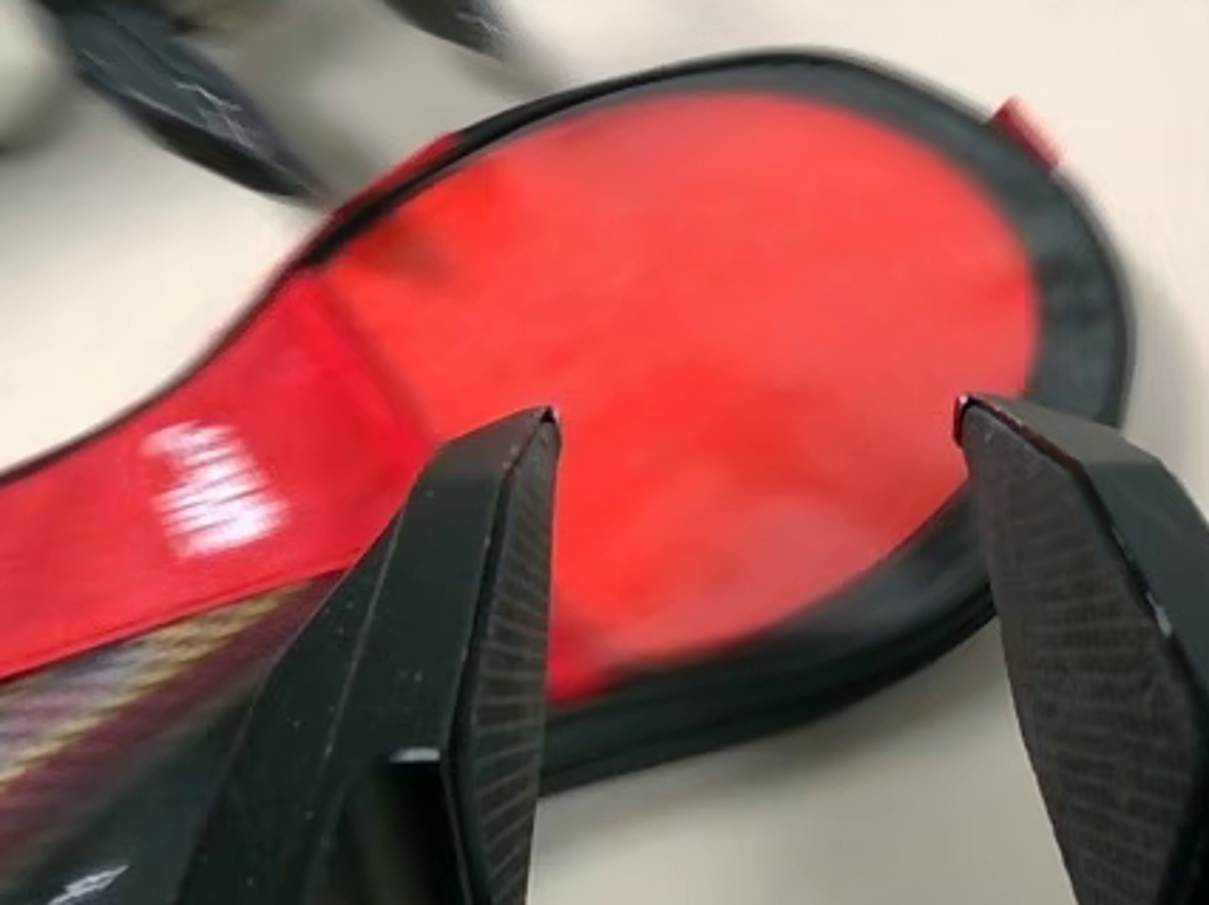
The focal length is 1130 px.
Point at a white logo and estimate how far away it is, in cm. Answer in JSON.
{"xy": [217, 506], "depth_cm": 22.5}
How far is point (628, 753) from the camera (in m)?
0.191
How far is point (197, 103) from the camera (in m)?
0.254
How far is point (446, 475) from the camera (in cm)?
8.0
